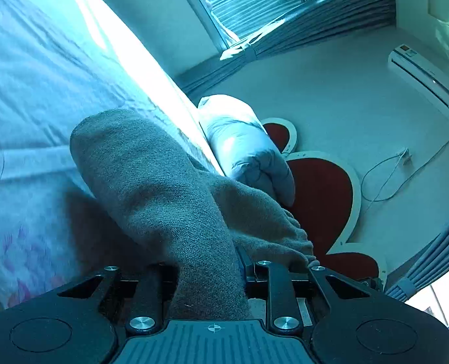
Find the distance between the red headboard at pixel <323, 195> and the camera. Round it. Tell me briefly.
The range from the camera to the red headboard at pixel <323, 195> is 53 inches.
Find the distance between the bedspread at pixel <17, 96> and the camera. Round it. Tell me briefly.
The range from the camera to the bedspread at pixel <17, 96> is 6 inches.
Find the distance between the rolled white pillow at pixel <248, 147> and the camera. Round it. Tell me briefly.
The range from the camera to the rolled white pillow at pixel <248, 147> is 38 inches.
